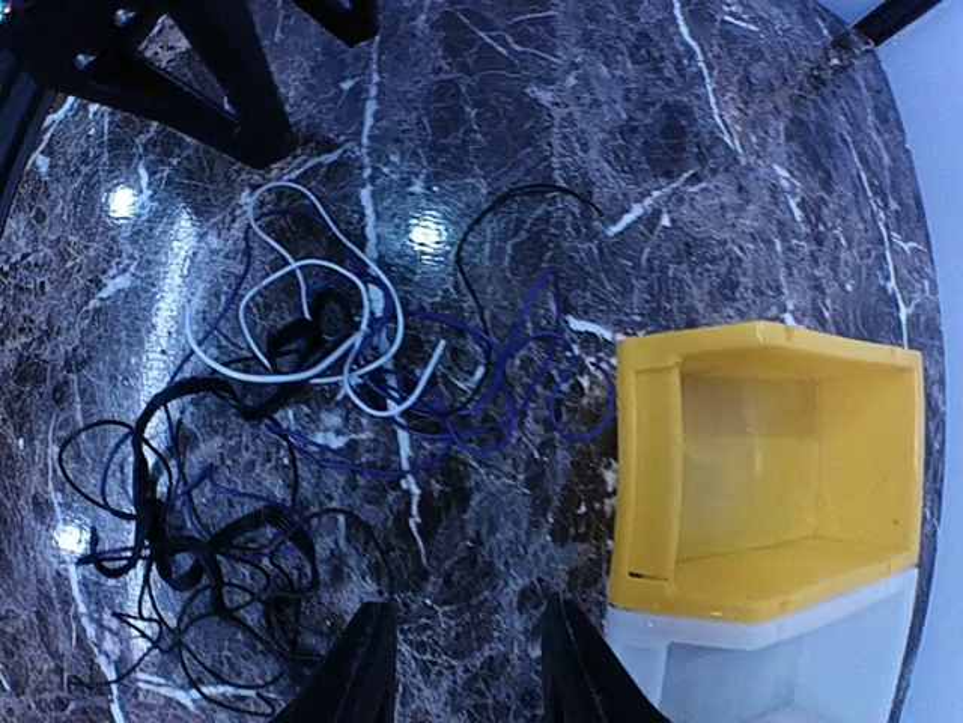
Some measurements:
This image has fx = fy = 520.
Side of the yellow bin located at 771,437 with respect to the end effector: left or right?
Right, no doubt.

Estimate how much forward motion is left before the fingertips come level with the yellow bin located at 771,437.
Around 15.9cm to go.

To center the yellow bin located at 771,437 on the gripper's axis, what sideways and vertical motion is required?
Move the gripper 17.7cm right and 6.7cm down.

